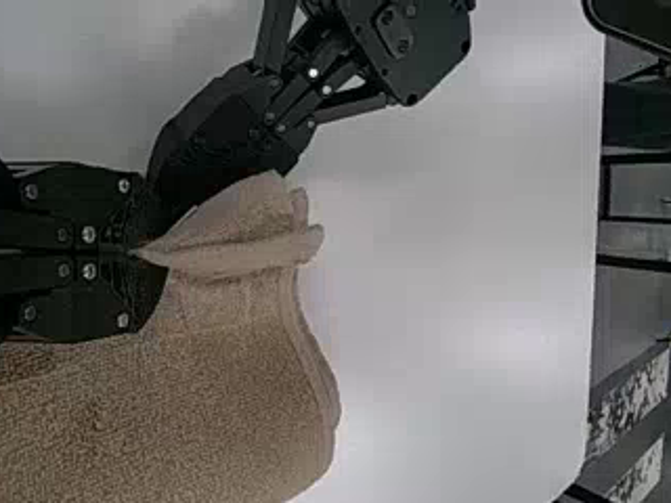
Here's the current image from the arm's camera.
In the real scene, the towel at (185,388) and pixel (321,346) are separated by 0.113 m, point to point.
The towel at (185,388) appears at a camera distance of 0.231 m.
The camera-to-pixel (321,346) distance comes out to 0.321 m.
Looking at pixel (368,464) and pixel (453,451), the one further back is pixel (453,451).
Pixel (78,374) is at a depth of 0.202 m.
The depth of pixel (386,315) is 0.359 m.
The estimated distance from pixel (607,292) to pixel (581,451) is 2.427 m.
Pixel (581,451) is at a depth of 0.616 m.
